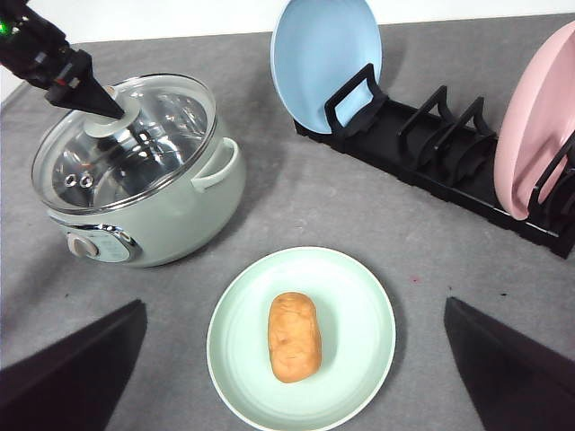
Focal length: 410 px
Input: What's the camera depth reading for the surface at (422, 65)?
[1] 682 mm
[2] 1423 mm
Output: [1]
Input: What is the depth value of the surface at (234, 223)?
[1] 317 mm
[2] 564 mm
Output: [2]
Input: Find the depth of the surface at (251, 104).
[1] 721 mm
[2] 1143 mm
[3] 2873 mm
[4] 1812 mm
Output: [1]
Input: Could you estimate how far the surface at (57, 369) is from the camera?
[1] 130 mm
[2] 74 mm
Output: [2]
